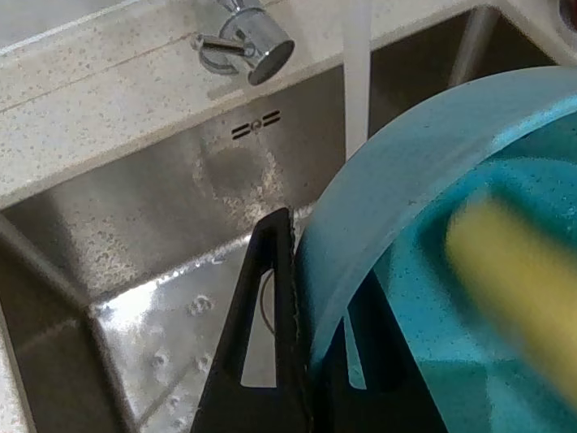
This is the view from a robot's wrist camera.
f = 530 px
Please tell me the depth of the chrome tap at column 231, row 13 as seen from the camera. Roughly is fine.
0.44m
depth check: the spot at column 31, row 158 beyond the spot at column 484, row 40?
No
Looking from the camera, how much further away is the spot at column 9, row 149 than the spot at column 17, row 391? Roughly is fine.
0.11m
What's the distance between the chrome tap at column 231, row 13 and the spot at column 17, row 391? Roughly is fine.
0.33m
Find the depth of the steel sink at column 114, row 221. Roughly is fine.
0.51m
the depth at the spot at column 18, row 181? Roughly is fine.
0.44m
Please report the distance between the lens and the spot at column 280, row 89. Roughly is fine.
0.49m
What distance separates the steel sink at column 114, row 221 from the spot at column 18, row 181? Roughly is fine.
0.10m
